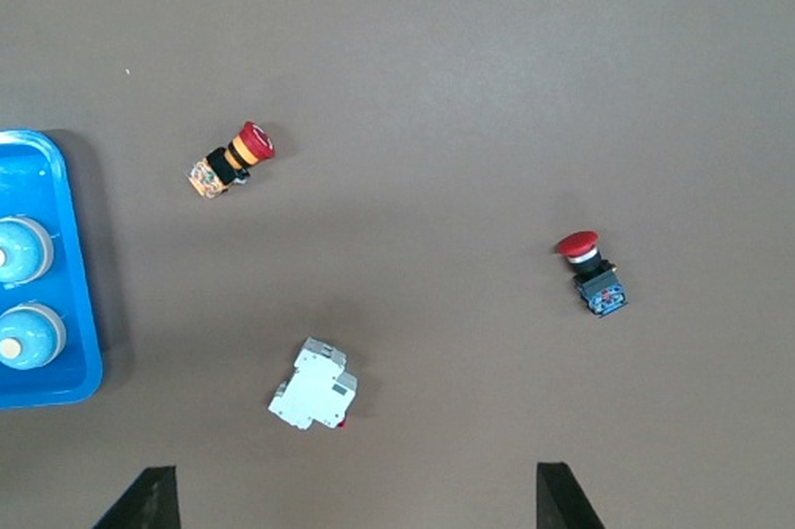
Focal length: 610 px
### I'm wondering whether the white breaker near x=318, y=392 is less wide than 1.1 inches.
no

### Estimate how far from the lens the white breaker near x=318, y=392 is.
23.1 inches

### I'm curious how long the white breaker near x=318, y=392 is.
3.4 inches

